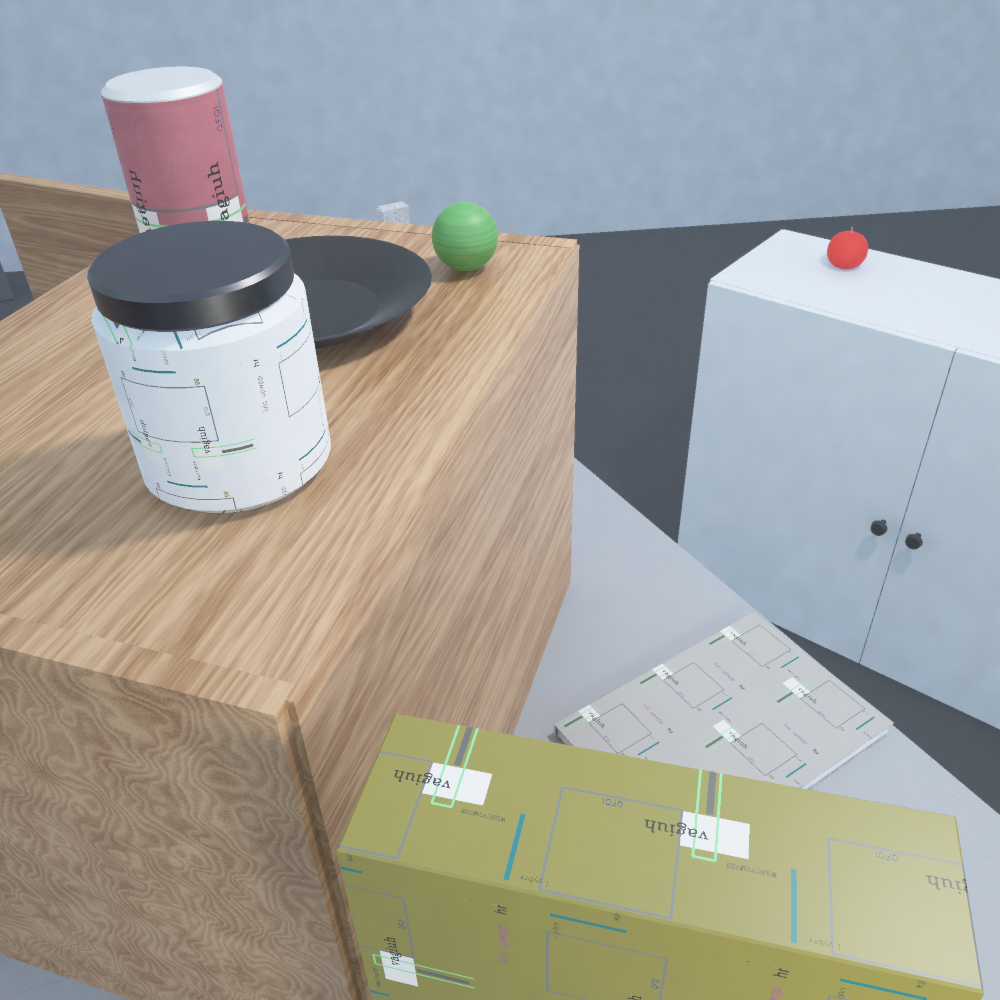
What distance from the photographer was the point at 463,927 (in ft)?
0.971

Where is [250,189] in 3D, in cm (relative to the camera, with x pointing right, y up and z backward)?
(-90.9, 113.1, -335.2)

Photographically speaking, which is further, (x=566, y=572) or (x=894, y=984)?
(x=566, y=572)

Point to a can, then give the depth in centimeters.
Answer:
(175, 146), 57.2 centimeters

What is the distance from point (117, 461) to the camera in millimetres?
438

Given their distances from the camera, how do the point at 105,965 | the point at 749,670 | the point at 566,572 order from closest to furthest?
the point at 105,965, the point at 749,670, the point at 566,572

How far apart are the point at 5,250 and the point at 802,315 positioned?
3052mm

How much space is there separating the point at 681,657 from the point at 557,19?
9.726 feet

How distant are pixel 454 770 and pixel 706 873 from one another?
8.6cm

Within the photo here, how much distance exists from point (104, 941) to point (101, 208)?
1.803 ft

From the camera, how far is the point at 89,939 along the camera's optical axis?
502 mm

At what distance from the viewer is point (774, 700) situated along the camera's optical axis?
0.691 m

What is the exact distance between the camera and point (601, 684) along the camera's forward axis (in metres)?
0.725

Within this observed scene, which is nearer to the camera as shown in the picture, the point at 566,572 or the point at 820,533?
the point at 566,572

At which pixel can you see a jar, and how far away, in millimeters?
(212,363), 354 millimeters

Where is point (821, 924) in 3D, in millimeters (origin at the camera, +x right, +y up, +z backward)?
(92, -121, -263)

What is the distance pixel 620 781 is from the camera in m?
0.303

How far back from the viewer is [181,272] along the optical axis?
0.357m

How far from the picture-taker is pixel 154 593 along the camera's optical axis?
0.364m
